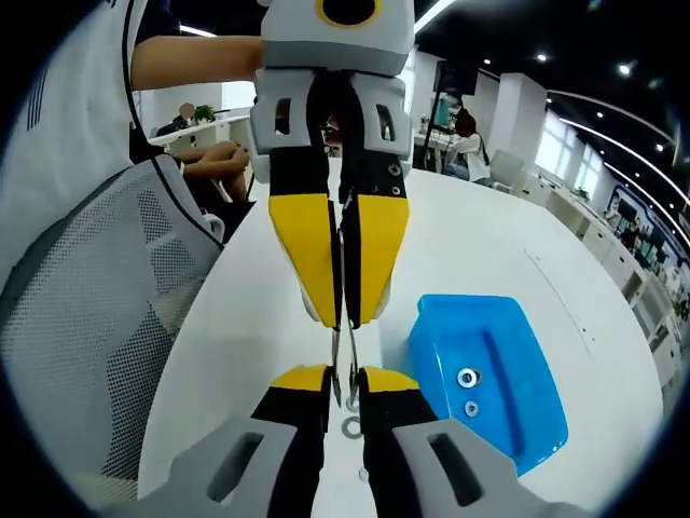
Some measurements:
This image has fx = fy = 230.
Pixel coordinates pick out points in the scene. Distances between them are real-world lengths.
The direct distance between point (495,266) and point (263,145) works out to three hundred eighty-six millimetres.
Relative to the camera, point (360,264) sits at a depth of seventy-nine millimetres.
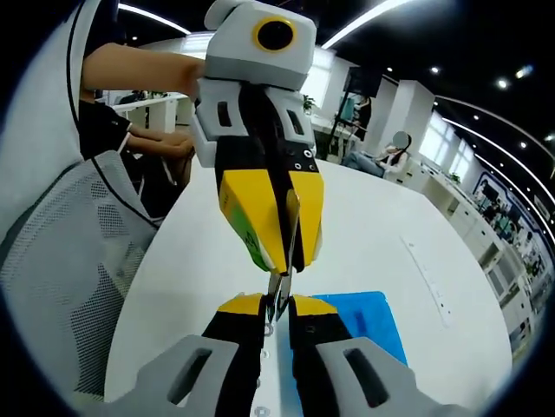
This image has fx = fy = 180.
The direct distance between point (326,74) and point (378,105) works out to one thousand five hundred seven millimetres.
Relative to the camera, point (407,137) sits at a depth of one thousand eight hundred sixty-three millimetres.
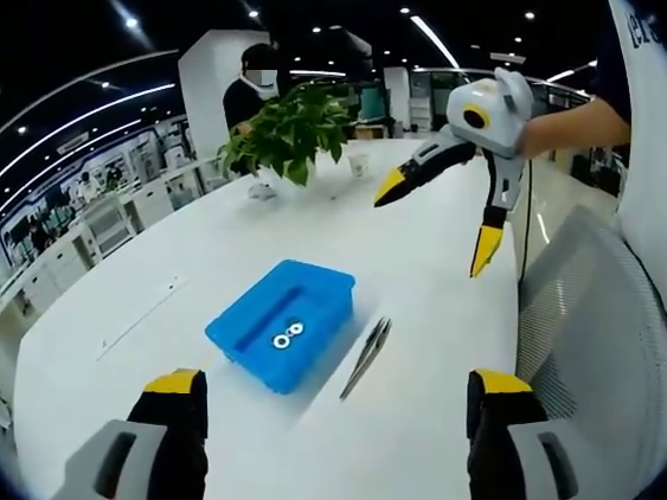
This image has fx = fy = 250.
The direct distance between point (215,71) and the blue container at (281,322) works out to three thousand six hundred nineteen millimetres.
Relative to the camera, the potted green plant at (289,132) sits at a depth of five hundred fifty-three millimetres.
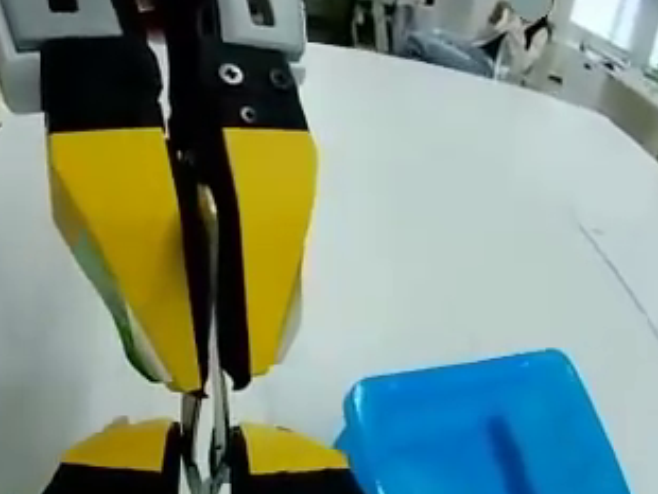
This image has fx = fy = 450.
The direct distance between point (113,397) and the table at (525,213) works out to three hundred eighty-six millimetres.
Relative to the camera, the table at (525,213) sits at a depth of four hundred twelve millimetres.
